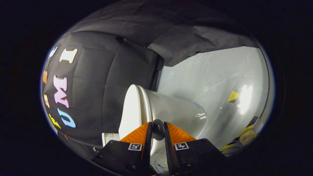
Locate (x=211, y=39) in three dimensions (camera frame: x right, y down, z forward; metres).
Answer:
(0.335, -0.384, 0.324)

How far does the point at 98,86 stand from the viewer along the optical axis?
1.847 feet

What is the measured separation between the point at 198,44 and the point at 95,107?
1.092 meters

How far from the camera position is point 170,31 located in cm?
44.7

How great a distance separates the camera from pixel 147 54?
2.471 feet

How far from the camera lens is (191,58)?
519 mm

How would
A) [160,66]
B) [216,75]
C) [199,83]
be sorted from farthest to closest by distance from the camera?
[160,66], [199,83], [216,75]

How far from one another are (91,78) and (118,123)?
2.048 feet

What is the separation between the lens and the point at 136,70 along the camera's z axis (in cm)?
73.0

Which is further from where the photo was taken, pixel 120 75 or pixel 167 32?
pixel 120 75

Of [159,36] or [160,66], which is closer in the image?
[159,36]

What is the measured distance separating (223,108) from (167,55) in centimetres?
73.2

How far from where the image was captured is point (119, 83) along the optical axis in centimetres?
66.8

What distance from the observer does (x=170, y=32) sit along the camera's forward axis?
46.1 cm

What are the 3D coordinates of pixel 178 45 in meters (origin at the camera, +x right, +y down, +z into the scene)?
(0.168, -0.467, 0.592)

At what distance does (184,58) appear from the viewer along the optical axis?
624mm

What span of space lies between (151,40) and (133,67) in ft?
1.152

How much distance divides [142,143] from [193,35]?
2.308 feet

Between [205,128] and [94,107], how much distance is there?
2.977 ft

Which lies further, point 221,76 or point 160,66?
point 160,66

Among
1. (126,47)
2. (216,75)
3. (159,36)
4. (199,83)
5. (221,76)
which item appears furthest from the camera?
(126,47)

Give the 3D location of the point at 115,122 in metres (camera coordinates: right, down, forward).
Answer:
(-0.485, 0.393, 0.736)

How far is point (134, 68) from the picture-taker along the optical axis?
71.1 centimetres
